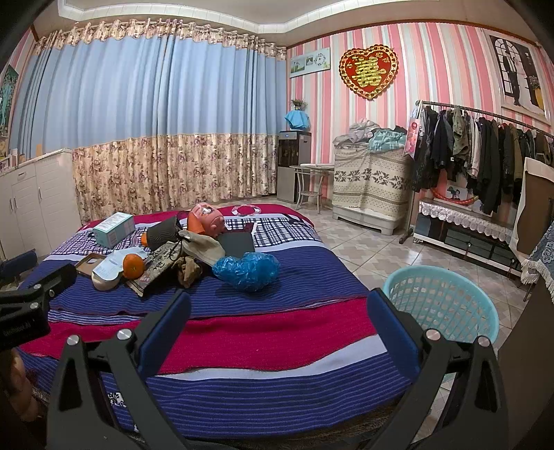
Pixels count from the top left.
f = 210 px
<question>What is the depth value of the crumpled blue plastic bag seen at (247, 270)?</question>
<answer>roughly 30.0 centimetres</answer>
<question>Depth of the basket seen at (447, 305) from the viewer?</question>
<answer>roughly 33.8 centimetres</answer>
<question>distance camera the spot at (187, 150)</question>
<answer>roughly 232.3 centimetres</answer>
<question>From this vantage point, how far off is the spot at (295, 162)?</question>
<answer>roughly 284.4 centimetres</answer>
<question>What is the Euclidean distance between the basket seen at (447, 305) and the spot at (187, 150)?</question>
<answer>roughly 271.0 centimetres</answer>
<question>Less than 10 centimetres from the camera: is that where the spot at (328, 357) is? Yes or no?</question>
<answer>no</answer>
